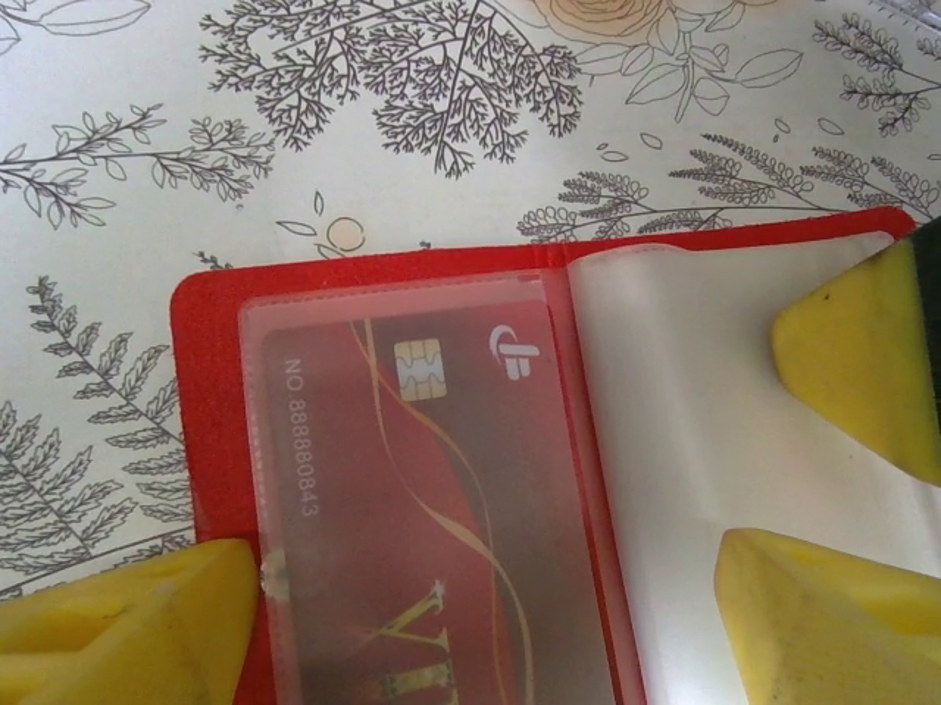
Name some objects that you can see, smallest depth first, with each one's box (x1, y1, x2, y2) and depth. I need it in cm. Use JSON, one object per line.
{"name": "red VIP card", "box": [246, 281, 616, 705], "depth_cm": 10.2}
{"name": "red card holder", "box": [171, 209, 915, 705], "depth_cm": 10.5}

